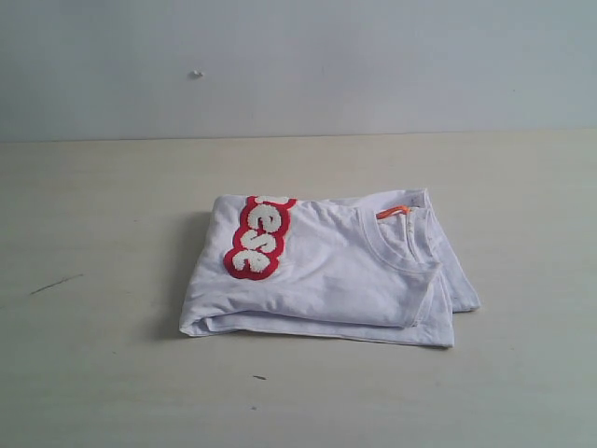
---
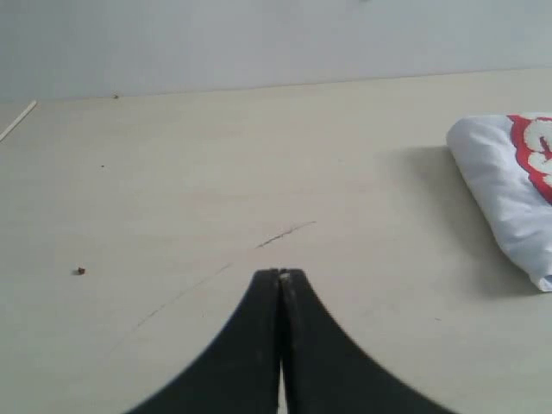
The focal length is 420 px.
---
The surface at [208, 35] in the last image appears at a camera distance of 0.607 meters.
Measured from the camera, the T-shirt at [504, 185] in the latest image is 0.371 meters away.
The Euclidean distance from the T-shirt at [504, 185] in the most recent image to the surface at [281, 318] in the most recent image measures 0.341 meters.
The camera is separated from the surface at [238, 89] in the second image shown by 0.666 meters.
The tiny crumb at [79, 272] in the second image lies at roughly 0.370 meters from the camera.
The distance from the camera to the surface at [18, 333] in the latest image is 0.323 meters.
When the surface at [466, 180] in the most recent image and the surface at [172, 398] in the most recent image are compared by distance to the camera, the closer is the surface at [172, 398] in the most recent image.
